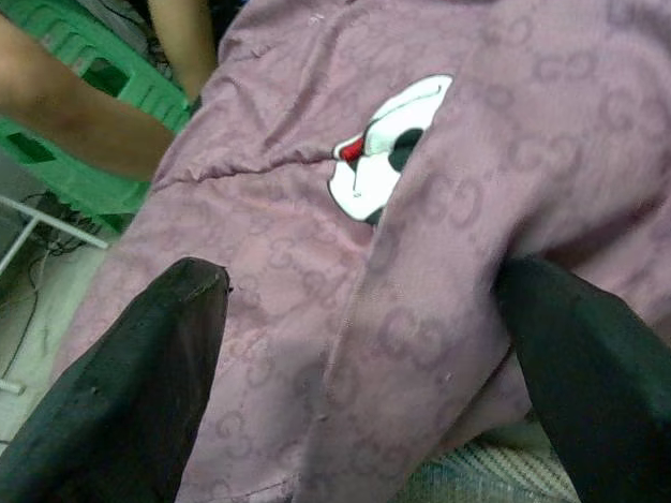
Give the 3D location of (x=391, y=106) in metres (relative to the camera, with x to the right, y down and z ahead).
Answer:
(0.026, -0.065, 0.196)

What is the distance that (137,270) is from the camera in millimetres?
239

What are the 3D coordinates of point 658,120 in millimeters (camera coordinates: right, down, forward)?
(66, -27, 89)

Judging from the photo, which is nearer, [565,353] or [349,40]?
[565,353]

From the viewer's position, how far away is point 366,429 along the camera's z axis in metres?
0.095

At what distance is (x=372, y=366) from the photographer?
0.301ft

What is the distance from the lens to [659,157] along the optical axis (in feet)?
0.295

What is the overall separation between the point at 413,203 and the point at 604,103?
1.78 inches

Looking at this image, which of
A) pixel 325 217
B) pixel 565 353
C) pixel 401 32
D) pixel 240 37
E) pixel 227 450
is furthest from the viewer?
pixel 240 37

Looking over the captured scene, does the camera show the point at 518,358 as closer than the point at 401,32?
Yes

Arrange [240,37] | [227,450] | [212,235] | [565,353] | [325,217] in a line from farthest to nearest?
[240,37] → [212,235] → [325,217] → [227,450] → [565,353]

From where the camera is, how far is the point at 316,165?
208mm

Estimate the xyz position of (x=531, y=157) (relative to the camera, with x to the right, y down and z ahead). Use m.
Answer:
(0.041, -0.020, 0.091)

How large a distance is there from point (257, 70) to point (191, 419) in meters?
0.280

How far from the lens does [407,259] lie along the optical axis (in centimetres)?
9.3

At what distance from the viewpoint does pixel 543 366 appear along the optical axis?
0.084 meters

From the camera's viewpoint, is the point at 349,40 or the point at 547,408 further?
the point at 349,40

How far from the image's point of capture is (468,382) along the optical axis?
9.8cm

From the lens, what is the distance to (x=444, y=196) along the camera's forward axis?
0.094 metres

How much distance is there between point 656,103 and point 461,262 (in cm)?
5.2

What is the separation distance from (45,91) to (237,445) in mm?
633

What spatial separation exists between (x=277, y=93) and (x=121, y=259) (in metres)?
0.139

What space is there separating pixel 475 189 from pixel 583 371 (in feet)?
0.134
